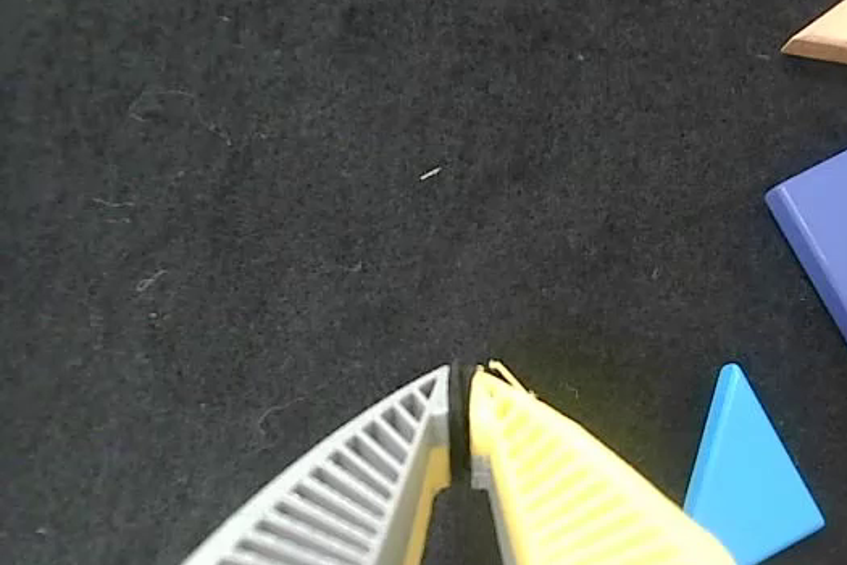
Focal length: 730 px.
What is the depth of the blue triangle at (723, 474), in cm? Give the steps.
Real size: about 2.1 cm
Edge pixels: (686, 496), (781, 442)
Size in the image = sqrt((781 - 686)^2 + (496 - 442)^2) = 109 px
Depth = focal length * real size / size in the image = 730 * 2.1 / 109 = 14.1 cm
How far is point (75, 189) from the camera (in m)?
0.155
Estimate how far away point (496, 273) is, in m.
0.153
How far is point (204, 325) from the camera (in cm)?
15.1
